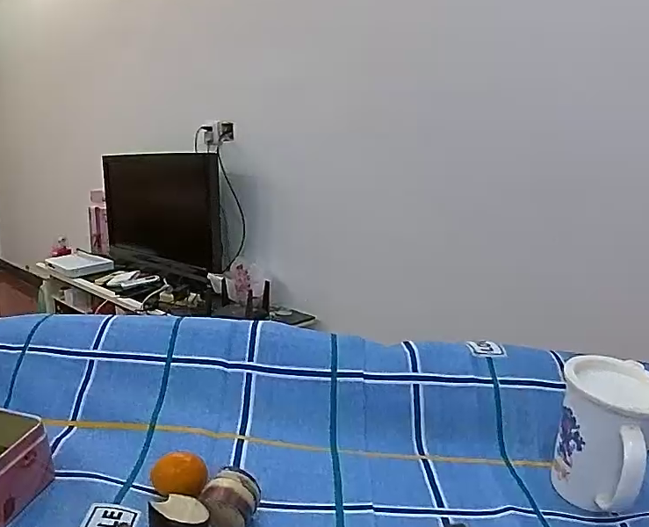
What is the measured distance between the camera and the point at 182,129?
2.145 m

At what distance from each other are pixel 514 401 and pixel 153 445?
323mm

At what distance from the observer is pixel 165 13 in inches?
82.75

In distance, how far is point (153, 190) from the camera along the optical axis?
2102mm

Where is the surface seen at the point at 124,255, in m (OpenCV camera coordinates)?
(-0.888, -0.054, 2.308)

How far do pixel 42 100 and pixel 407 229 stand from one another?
2.614 m

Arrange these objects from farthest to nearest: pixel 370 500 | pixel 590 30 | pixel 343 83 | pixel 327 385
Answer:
pixel 343 83
pixel 590 30
pixel 327 385
pixel 370 500

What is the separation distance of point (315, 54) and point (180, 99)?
72.6 cm

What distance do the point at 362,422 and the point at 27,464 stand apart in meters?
0.278

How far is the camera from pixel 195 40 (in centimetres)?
201.5

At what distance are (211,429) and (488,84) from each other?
3.998 ft

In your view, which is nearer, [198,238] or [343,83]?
[343,83]

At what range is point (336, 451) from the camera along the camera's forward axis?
1.380 ft

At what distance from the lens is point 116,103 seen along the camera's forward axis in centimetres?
244.5

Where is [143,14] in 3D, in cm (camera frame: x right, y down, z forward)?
(-74.6, -118.2, 220.5)

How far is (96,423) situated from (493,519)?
1.108 feet

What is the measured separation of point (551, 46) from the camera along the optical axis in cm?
120.5

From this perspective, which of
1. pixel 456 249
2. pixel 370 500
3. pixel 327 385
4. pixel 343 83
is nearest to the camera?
pixel 370 500

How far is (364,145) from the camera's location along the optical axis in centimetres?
160.9

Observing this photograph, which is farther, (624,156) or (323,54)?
(323,54)

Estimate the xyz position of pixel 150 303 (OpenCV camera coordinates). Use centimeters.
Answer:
(-61.2, 13.5, 183.7)

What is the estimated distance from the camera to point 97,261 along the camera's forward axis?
91.82 inches

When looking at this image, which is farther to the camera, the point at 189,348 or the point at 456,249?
the point at 456,249
